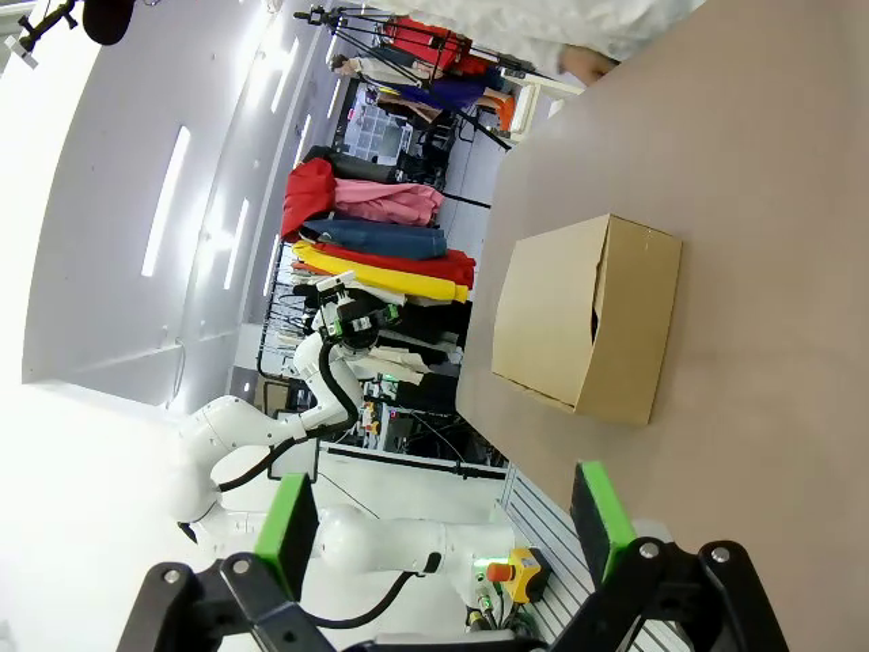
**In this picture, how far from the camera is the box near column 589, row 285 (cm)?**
It's about 42.6 cm away.

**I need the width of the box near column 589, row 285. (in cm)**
About 18.1 cm.

